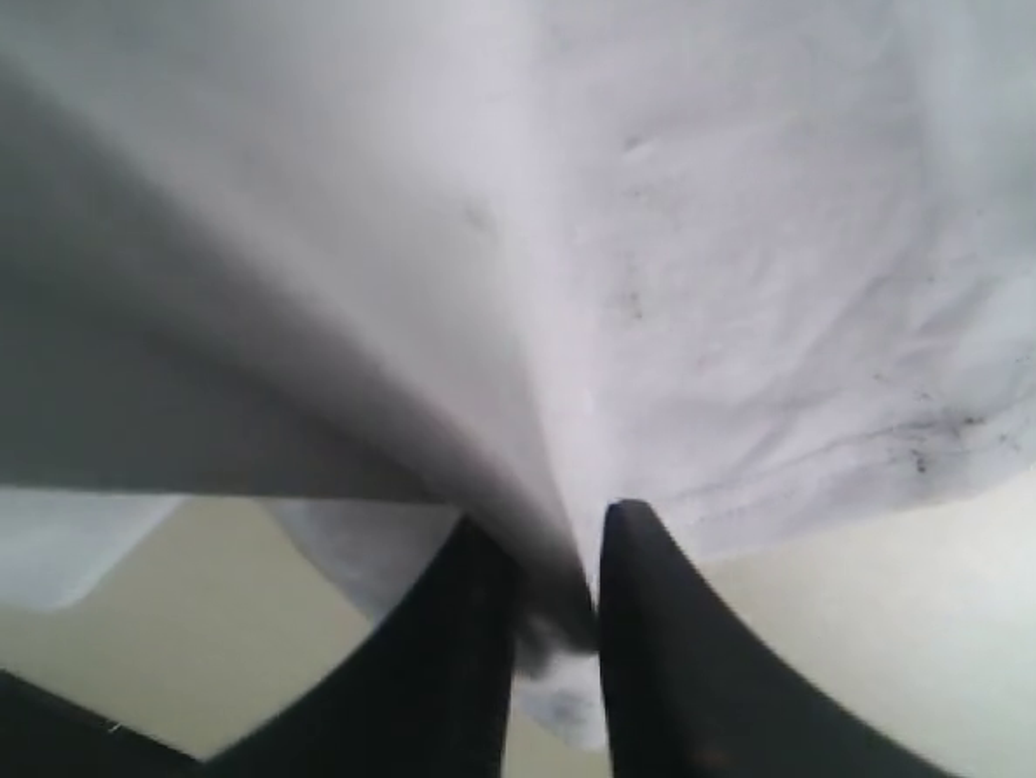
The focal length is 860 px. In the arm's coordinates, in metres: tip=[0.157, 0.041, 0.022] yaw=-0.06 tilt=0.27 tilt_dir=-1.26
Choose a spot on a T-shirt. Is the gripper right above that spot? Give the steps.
T-shirt: pixel (733, 222)
Going straight down, the gripper lands at: (536, 436)
Error right in the picture: about 0.029 m
Error up in the picture: about 0.035 m
Picture right, in the arm's axes = (cos(yaw), sin(yaw)) = (cos(-0.06), sin(-0.06)) = (0.998, -0.060)
Picture up, in the arm's axes = (-sin(yaw), cos(yaw)) = (0.060, 0.998)
Move = error right * picture right + error up * picture up = 0.029 * (0.998, -0.060) + 0.035 * (0.060, 0.998) = (0.031, 0.033) m
Target = tip + move = (0.157, 0.041) + (0.031, 0.033) = (0.188, 0.074) m
Distance to move = sqrt(0.031^2 + 0.033^2) = 0.045 m
Lined up (within 0.02 m)? 0.045 >= 0.02, so no
